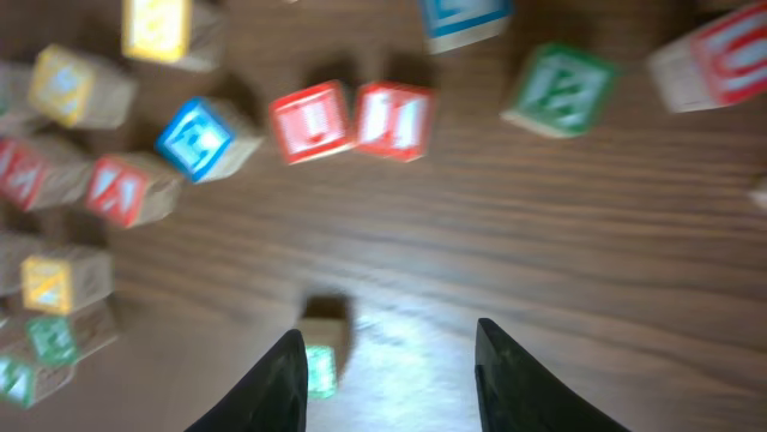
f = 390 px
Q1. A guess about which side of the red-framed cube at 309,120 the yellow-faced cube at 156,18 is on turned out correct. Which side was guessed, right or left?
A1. left

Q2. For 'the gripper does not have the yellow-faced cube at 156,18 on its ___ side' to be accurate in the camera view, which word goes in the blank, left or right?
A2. right

